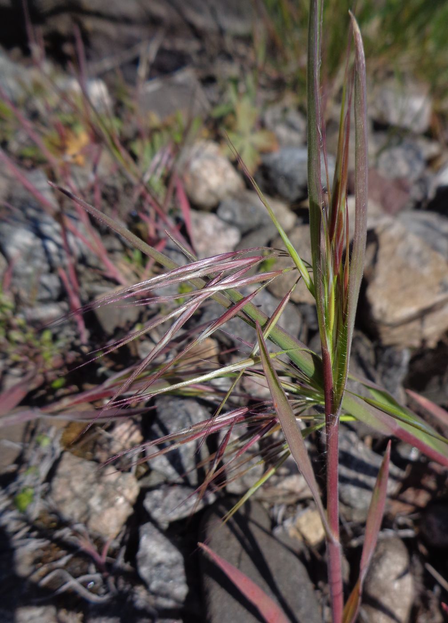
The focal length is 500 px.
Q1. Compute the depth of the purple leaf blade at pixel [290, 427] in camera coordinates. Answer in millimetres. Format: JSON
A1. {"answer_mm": 128}

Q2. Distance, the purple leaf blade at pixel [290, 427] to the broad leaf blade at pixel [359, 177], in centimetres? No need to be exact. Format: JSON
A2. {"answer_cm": 6}

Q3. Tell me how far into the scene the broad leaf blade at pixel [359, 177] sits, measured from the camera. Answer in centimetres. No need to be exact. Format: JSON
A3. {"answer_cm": 12}

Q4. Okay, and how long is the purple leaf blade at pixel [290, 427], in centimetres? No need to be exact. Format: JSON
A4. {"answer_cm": 6}

